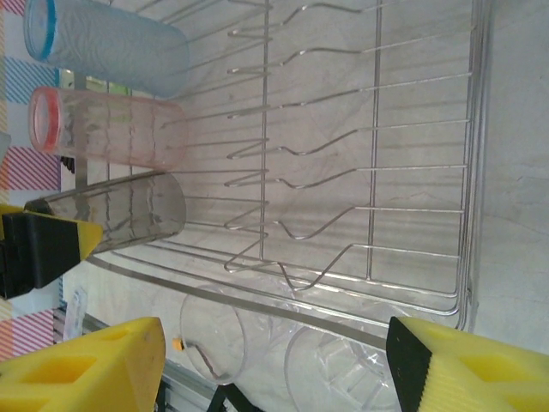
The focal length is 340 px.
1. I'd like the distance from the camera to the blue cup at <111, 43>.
12.7 inches
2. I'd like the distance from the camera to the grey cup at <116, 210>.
13.9 inches
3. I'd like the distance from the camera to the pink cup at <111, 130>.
13.2 inches
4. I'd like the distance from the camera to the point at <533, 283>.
8.7 inches
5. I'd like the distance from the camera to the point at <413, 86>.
10.3 inches
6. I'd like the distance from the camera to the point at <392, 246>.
10.9 inches
